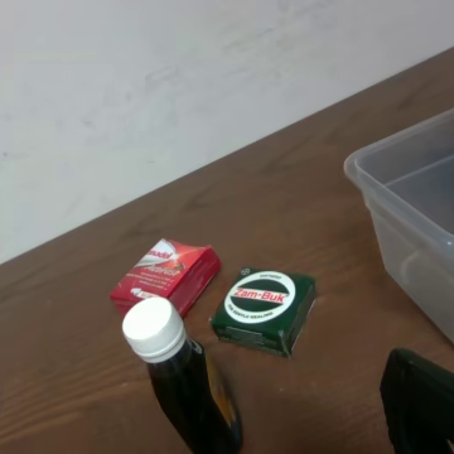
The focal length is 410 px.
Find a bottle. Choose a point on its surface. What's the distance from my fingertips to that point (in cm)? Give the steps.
Where the fingertips would meet: at (173, 372), depth ≈ 9.5 cm
Bottle: at (196, 402), depth ≈ 22.4 cm
Ahead = object depth − fingertip depth = 22.4 − 9.5 = 12.9 cm
Right of the fingertips ≈ 1.1 cm
Down from the fingertips ≈ 6.2 cm
Distance = √(ahead² + right² + down²) = √(12.9² + 1.1² + 6.2²) = 14.4 cm
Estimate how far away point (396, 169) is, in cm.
29.2
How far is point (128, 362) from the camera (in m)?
0.360
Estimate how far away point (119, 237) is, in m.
0.565
